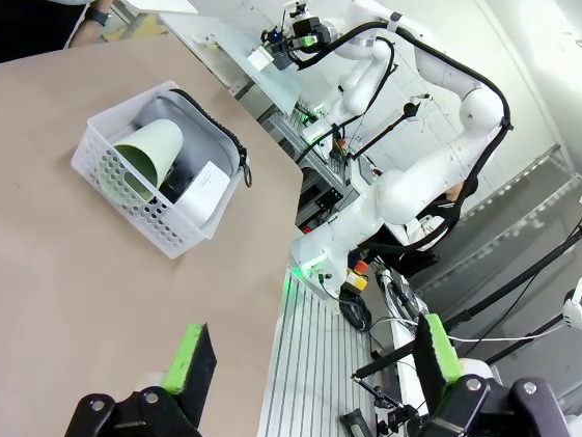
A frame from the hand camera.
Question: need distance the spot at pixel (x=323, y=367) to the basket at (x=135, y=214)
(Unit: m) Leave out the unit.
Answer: 0.625

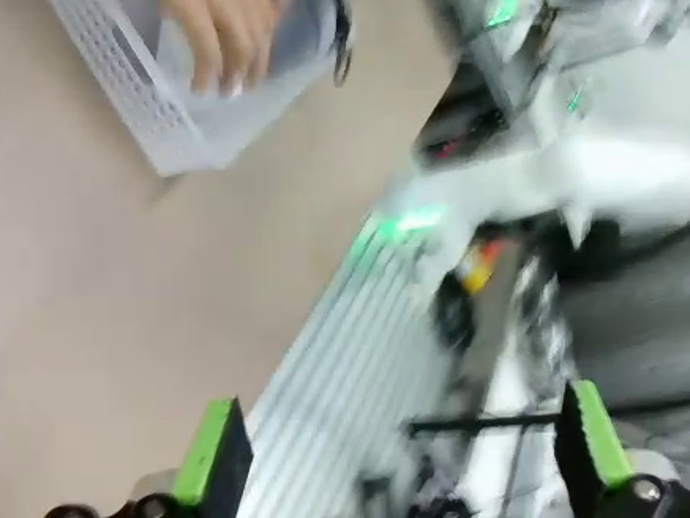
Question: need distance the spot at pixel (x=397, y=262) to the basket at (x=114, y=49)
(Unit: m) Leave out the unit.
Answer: 0.708

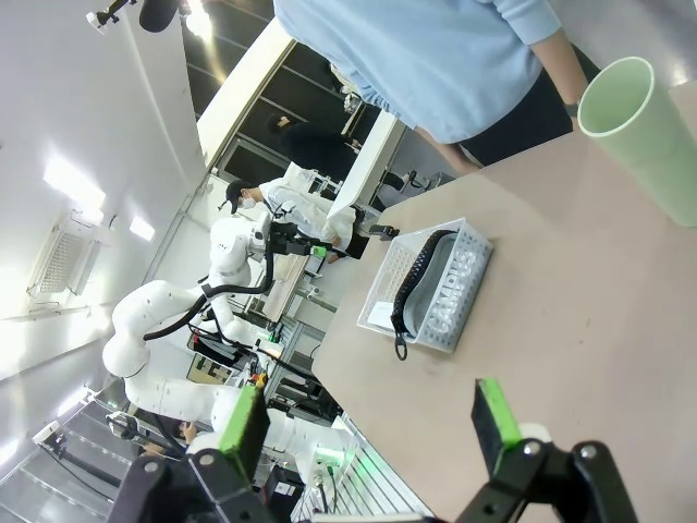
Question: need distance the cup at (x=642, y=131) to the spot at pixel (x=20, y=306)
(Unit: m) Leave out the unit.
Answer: 3.487

